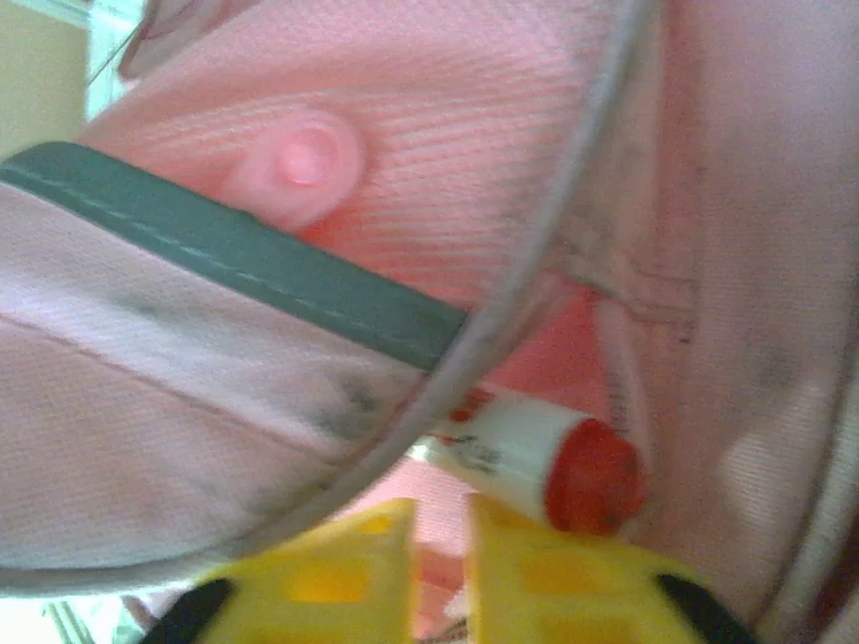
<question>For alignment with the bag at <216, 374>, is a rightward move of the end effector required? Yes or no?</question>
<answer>No.</answer>
